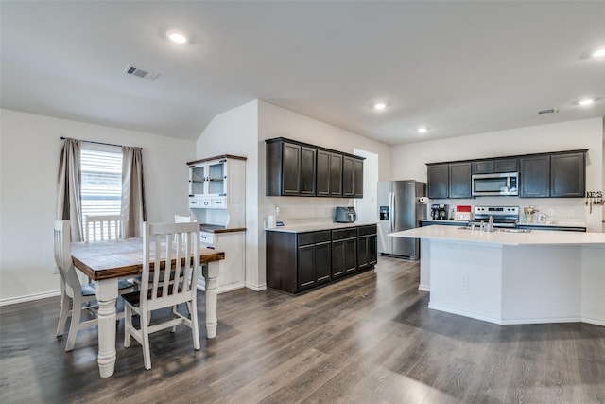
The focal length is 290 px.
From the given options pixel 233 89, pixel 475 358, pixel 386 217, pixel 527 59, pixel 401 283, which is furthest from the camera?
pixel 386 217

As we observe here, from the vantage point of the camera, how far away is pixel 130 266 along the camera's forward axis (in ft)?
7.48

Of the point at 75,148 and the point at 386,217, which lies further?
the point at 386,217

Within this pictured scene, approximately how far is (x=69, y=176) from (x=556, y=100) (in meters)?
7.18

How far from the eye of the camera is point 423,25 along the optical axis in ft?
8.06

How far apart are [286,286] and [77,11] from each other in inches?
141

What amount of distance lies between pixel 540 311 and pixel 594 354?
681mm

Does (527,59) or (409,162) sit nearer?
(527,59)

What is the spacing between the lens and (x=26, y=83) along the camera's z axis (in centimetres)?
341

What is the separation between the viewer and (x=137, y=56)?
2.96 m

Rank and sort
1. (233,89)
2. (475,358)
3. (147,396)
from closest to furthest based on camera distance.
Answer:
(147,396) < (475,358) < (233,89)

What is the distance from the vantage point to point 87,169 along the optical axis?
437cm

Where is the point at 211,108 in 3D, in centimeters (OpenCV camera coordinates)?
(-146, -150, 463)

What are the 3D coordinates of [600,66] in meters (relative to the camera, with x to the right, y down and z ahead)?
(3.31, -1.50, 3.20)

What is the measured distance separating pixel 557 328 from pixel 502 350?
1.00 metres

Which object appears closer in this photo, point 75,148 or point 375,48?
point 375,48

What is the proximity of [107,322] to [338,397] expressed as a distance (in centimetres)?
181

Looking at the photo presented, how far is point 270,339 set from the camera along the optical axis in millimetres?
2768

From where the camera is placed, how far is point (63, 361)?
7.77 ft

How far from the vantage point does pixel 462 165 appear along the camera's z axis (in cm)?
620

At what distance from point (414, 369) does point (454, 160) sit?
5.53 meters

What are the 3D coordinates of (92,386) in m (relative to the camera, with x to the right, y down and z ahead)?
(-1.50, 1.32, 2.06)

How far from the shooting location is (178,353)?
251cm
